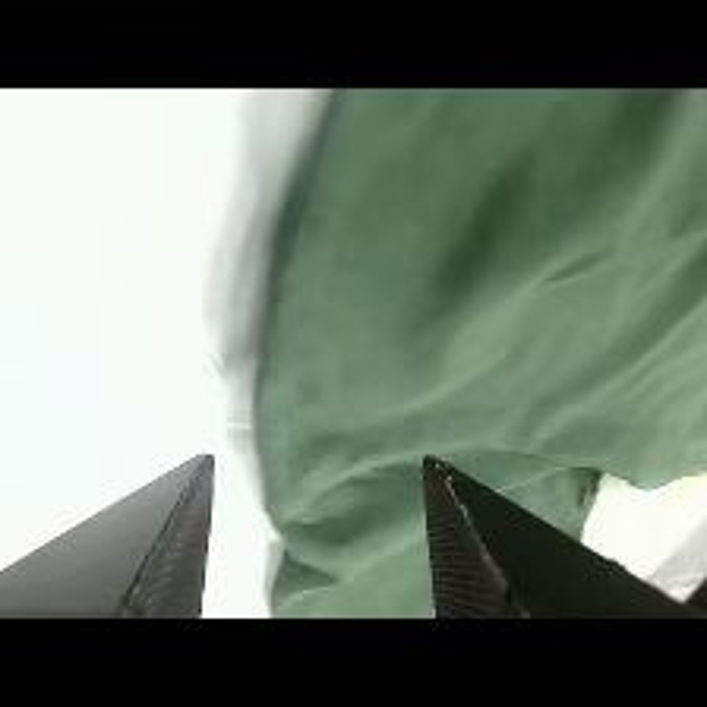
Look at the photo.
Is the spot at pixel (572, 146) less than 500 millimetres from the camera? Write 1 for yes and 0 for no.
1
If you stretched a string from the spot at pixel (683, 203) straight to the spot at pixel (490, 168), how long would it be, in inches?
That's roughly 4.4 inches.
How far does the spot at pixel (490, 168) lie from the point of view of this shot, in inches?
8.3 inches.
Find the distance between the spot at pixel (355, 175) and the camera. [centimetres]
I'd estimate 18.6 centimetres.
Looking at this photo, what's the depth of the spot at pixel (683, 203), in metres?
Around 0.282 metres.
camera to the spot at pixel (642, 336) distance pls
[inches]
Depth: 12.5 inches.
